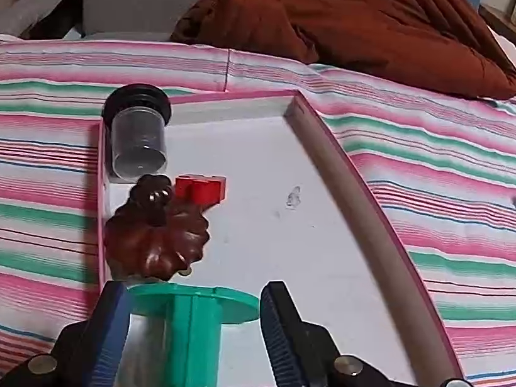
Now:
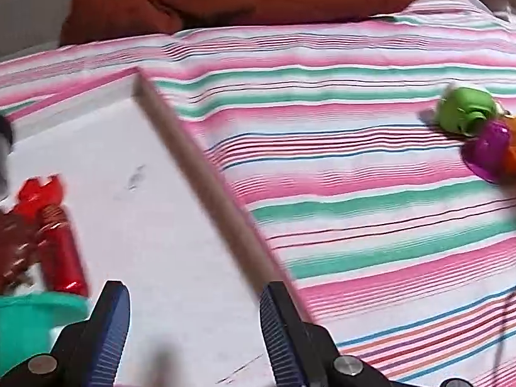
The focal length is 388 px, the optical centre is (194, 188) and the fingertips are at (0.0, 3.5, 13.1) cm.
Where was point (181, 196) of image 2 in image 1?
[337, 225]
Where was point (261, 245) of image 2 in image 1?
[417, 287]
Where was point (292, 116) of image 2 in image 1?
[418, 175]
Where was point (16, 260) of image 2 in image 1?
[190, 249]
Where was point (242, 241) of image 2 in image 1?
[394, 280]
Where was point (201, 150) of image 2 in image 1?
[363, 186]
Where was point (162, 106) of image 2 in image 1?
[323, 134]
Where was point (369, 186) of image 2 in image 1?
[476, 252]
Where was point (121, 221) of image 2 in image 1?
[279, 236]
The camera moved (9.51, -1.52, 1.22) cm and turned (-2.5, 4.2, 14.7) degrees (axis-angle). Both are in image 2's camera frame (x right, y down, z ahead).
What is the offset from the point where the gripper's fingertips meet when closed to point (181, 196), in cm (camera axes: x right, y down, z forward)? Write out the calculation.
Match in image 1: (337, 225)
Lens distortion: small
With the camera's turn undone = (337, 225) rotated by (2.5, -4.2, -14.7) degrees = (308, 175)
Disparity in x = 308 - 181 = 127 px
Pixels from centre = 308 - 194 = 114 px
Depth = (focal length · move right - pixels from centre · move ahead) / disparity = (388 · 9.51 - 114 · 1.22) / 127 = (3689.88 - 139.08) / 127 = 3550.8 / 127 = 28.0 cm
Right of the camera = (x - centre x) · depth / focal length = (181 - 194) · 28.0 / 388 = -0.9 cm
Down from the camera = (y - centre y) · depth / focal length = (196 - 188) · 28.0 / 388 = 0.6 cm
Offset = (right, down, depth) - fingertips = (-0.9, 0.6, 28.0) - (0.0, 3.5, 13.1) = (-0.9, -2.9, 14.9) cm
Between the fingers? no
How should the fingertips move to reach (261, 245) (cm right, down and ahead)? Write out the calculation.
Match in image 1: (417, 287)
Lens distortion: too large to triangulate
Depth ≈ 20.6 cm
Right of the camera = (x - centre x) · depth / focal length = (261 - 194) · 20.6 / 388 = 3.6 cm
Down from the camera = (y - centre y) · depth / focal length = (245 - 188) · 20.6 / 388 = 3.0 cm
Offset = (right, down, depth) - fingertips = (3.6, 3.0, 20.6) - (0.0, 3.5, 13.1) = (3.6, -0.5, 7.5) cm
Between the fingers? no
